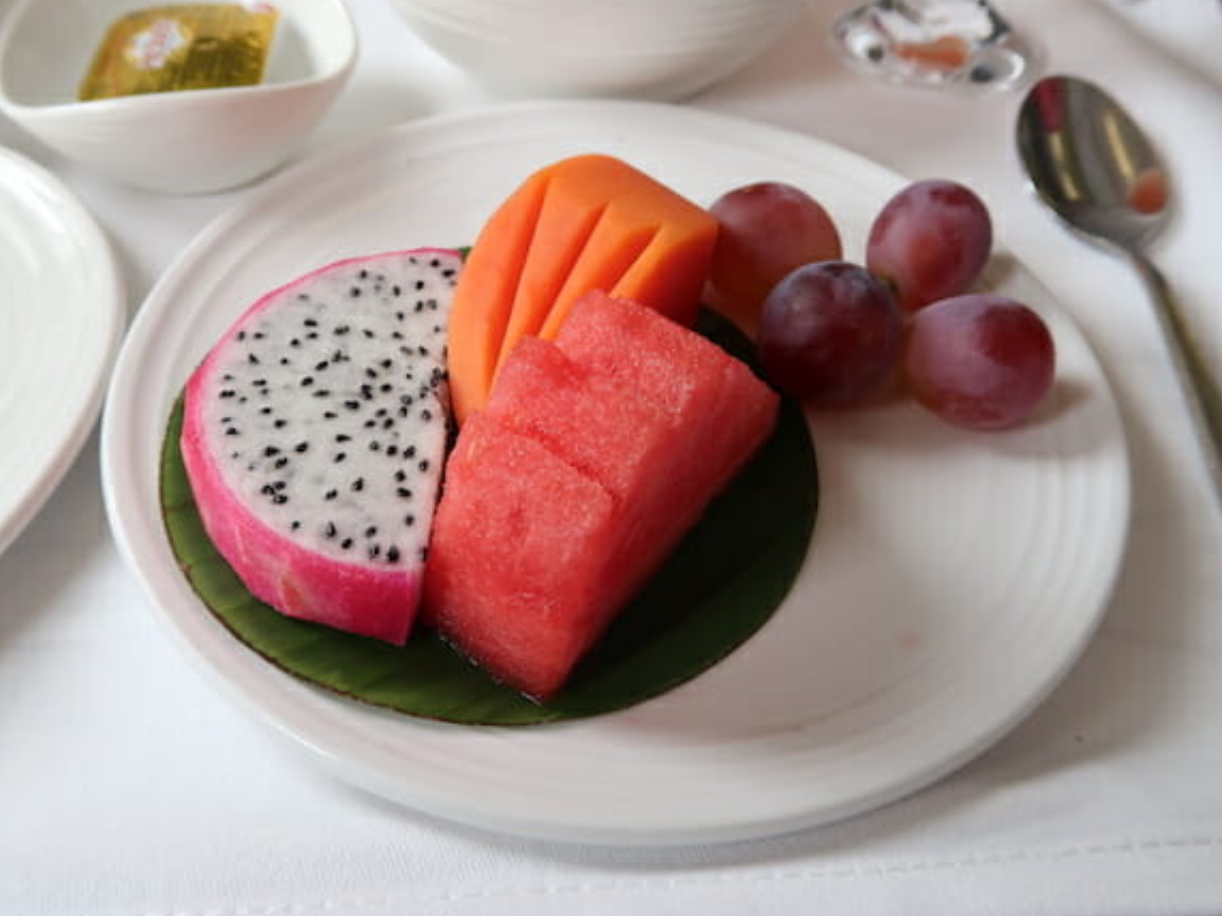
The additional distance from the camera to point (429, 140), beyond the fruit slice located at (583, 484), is 11 cm.
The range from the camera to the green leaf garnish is 25 cm.
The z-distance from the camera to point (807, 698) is 24 cm.
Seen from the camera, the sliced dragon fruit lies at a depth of 26 cm.
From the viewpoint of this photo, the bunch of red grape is 27 cm away.
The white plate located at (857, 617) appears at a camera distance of 25 cm.
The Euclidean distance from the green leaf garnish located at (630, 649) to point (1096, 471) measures 10 cm.
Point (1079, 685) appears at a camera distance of 25 cm.
